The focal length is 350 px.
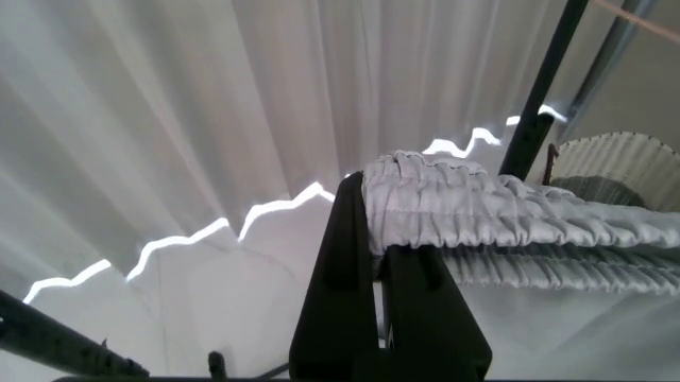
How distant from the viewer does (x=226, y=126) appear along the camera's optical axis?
3.529 ft

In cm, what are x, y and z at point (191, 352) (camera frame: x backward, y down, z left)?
(-105.1, 49.7, 46.2)

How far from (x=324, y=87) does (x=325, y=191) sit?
48.2 cm

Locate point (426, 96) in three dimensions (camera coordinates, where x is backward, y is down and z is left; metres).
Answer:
(-1.278, -0.362, -0.321)

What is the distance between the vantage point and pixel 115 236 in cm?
116.9

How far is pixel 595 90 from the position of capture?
133.7 cm

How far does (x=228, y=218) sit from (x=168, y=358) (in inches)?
19.40

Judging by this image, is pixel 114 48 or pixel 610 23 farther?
pixel 610 23

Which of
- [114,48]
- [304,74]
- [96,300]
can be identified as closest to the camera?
[114,48]

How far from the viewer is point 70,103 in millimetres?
856

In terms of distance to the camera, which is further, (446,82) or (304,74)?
(446,82)

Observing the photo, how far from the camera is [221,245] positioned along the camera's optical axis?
130.9cm

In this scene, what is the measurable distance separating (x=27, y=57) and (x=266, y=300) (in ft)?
2.954

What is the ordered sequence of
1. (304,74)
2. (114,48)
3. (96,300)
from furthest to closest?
(96,300)
(304,74)
(114,48)

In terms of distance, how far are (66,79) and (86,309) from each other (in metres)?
0.803

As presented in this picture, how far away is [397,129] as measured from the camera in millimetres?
1365

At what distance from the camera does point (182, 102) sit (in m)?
0.950

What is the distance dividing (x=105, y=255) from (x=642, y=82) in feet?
6.430

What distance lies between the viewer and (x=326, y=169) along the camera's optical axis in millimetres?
1327

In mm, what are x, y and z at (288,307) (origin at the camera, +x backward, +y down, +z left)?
(-1126, 377, 171)

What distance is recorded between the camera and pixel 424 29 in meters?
1.069

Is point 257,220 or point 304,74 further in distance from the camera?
point 257,220

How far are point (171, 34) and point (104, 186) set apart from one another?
549 millimetres
